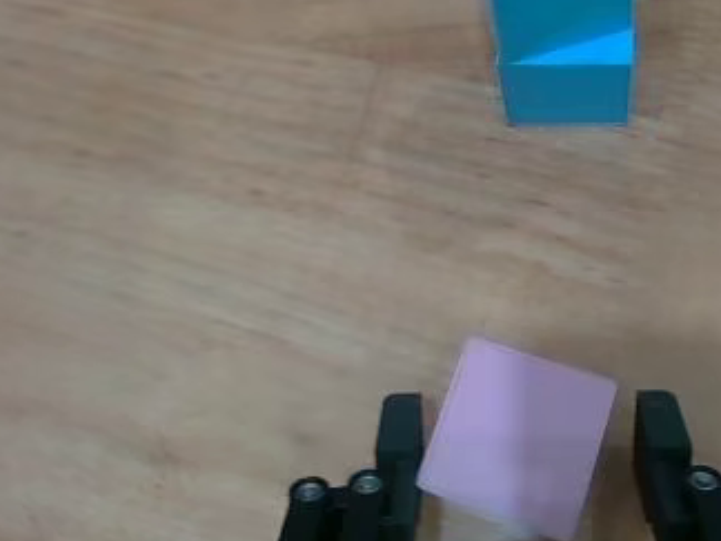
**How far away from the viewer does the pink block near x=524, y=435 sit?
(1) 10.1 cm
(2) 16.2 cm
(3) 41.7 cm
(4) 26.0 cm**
2

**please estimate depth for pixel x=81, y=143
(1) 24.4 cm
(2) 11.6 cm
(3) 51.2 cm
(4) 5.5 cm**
1

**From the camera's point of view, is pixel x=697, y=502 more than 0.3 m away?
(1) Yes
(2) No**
2

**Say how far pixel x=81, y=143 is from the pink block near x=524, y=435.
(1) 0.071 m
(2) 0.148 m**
2

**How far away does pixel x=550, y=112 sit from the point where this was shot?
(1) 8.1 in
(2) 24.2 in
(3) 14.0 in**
1

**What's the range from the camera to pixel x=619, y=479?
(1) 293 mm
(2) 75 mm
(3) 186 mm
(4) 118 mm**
3

